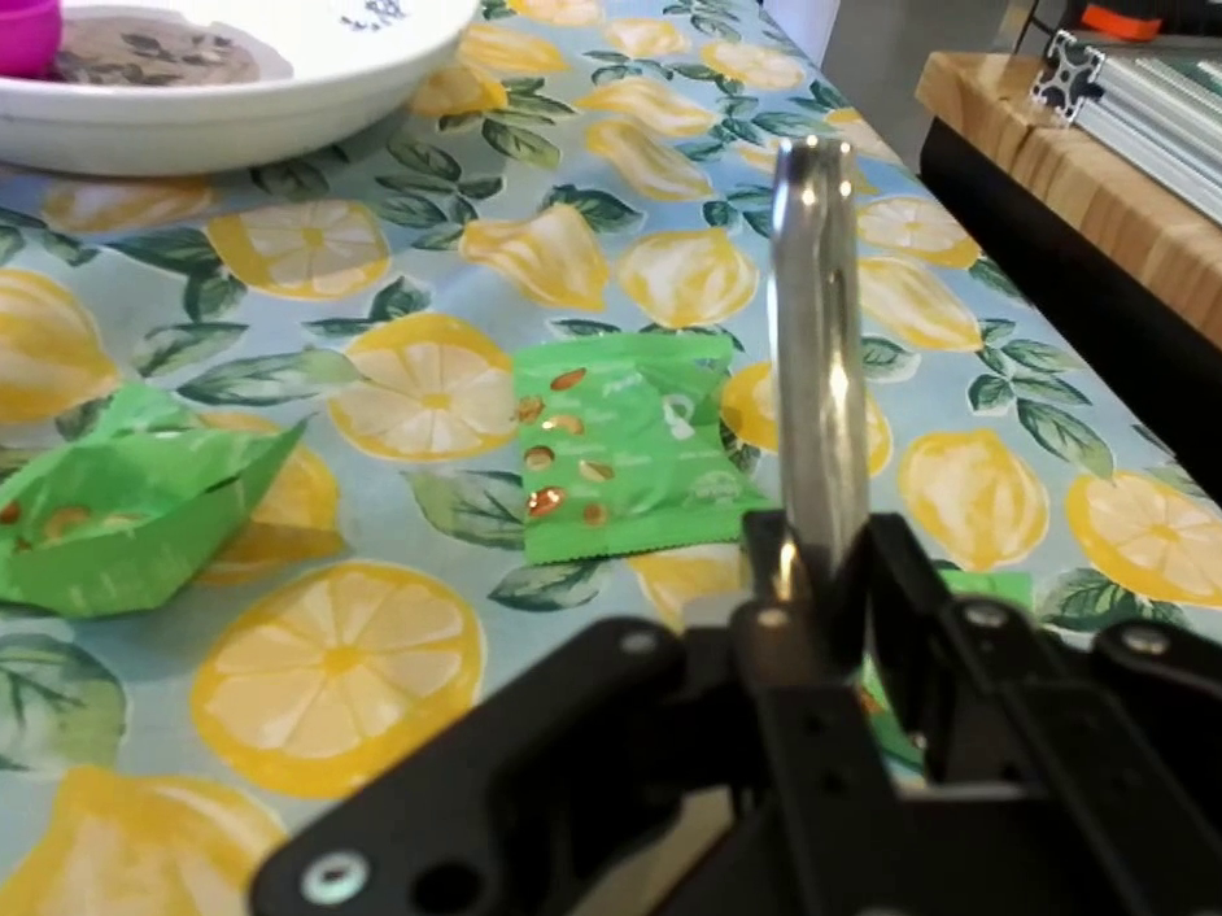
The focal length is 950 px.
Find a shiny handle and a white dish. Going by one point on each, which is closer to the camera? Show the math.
Shiny handle: pixel (812, 222), depth ≈ 16.0 cm
White dish: pixel (161, 53), depth ≈ 49.9 cm
Compare the depths: 16.0 < 49.9
Closer to the camera: shiny handle
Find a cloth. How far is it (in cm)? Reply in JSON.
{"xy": [79, 763], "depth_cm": 24.0}
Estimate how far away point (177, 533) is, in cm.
25.7
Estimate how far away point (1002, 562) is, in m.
0.360
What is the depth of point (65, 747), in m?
0.241
